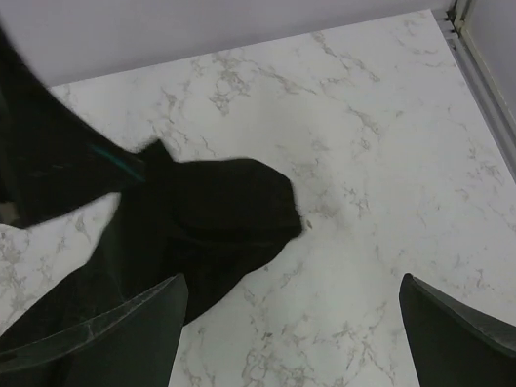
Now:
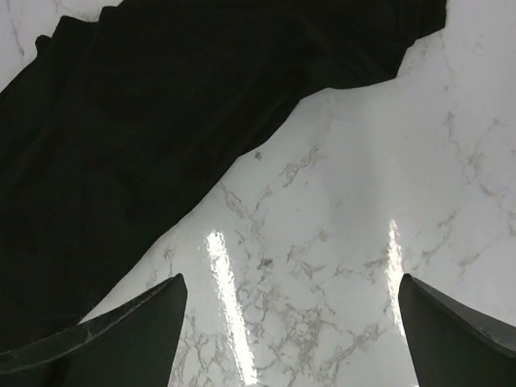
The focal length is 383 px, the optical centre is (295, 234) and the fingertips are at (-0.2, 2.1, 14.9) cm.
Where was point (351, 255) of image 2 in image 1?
[324, 330]
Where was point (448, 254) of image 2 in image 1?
[384, 328]
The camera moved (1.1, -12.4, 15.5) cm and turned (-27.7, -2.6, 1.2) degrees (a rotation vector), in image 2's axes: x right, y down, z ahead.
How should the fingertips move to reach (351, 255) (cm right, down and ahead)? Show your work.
Match in image 1: (324, 330)
Lens distortion: small
With the camera's turn undone = (324, 330) rotated by (27.7, 2.6, -1.2) degrees = (342, 140)
Parallax in y = 140 - 255 = -115 px
Pixels from centre = 140 - 234 = -94 px
Depth = (focal length × move down - pixels from centre × move ahead) / parallax = (383 × (-12.4) - (-94) × 15.5) / (-115) = (-4749.2 - (-1457)) / (-115) = -3292.2 / (-115) = 28.6 cm
Right of the camera = (x - centre x) × depth / focal length = (351 - 295) × 28.6 / 383 = 4.2 cm
Down from the camera = (y - centre y) × depth / focal length = (255 - 234) × 28.6 / 383 = 1.6 cm
Offset = (right, down, depth) - fingertips = (4.2, 1.6, 28.6) - (-0.2, 2.1, 14.9) = (4.4, -0.5, 13.7) cm
Between the fingers? no
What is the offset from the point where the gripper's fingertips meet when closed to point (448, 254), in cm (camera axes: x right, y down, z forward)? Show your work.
Match in image 1: (384, 328)
Lens distortion: small
With the camera's turn undone = (384, 328) rotated by (27.7, 2.6, -1.2) degrees = (403, 137)
Parallax in y = 137 - 254 = -117 px
Pixels from centre = 137 - 234 = -97 px
Depth = (focal length × move down - pixels from centre × move ahead) / parallax = (383 × (-12.4) - (-97) × 15.5) / (-117) = (-4749.2 - (-1503.5)) / (-117) = -3245.7 / (-117) = 27.7 cm
Right of the camera = (x - centre x) × depth / focal length = (448 - 295) × 27.7 / 383 = 11.1 cm
Down from the camera = (y - centre y) × depth / focal length = (254 - 234) × 27.7 / 383 = 1.4 cm
Offset = (right, down, depth) - fingertips = (11.1, 1.4, 27.7) - (-0.2, 2.1, 14.9) = (11.3, -0.7, 12.8) cm
Between the fingers? no
